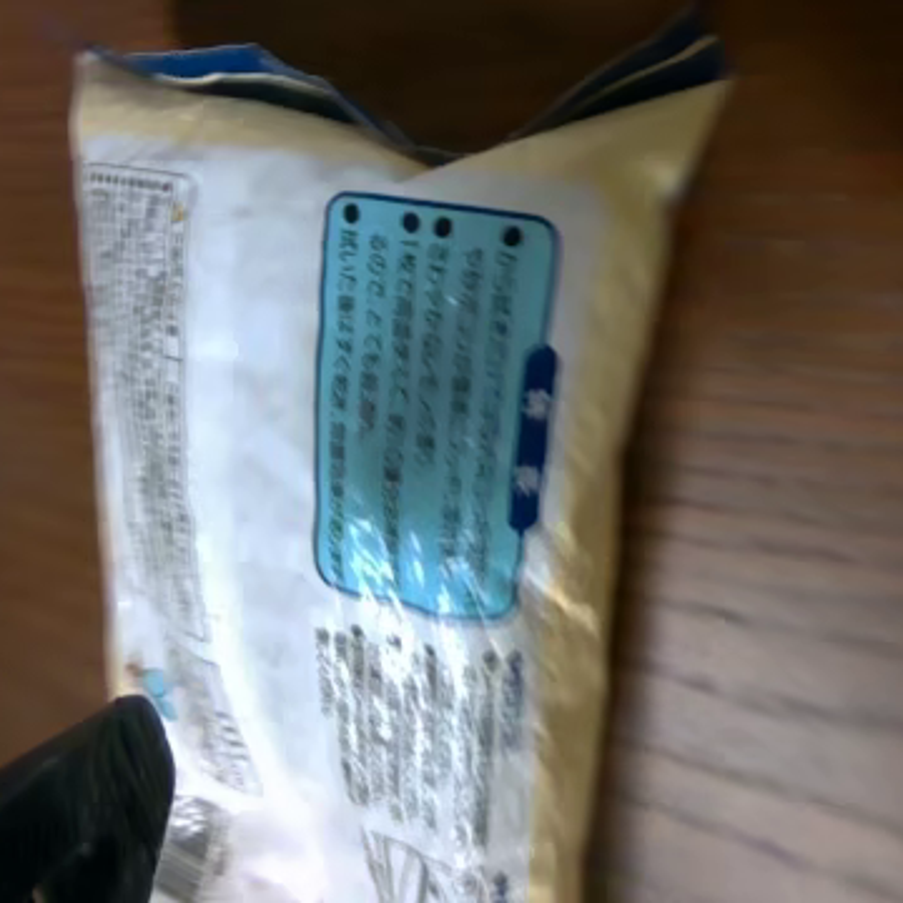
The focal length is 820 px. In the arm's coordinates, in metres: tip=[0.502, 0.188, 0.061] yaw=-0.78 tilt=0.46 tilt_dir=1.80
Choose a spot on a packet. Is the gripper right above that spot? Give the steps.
Packet: at (372, 297)
Spot straight below the gripper: (697, 569)
Gap right in the picture ≈ -0.040 m
Gap up in the picture ≈ 0.052 m
Picture right, in the arm's axes = (cos(yaw), sin(yaw)) = (cos(-0.78), sin(-0.78)) = (0.711, -0.703)
Picture up, in the arm's axes = (-sin(yaw), cos(yaw)) = (0.703, 0.711)
Move = gap right × picture right + gap up × picture up = -0.040 × (0.711, -0.703) + 0.052 × (0.703, 0.711) = (0.008, 0.065) m
New position = tip + move = (0.502, 0.188) + (0.008, 0.065) = (0.510, 0.253) m
Distance to move = √(0.008² + 0.065²) = 0.065 m
Lined up (within 0.02 m)? 0.065 ≥ 0.02, so no
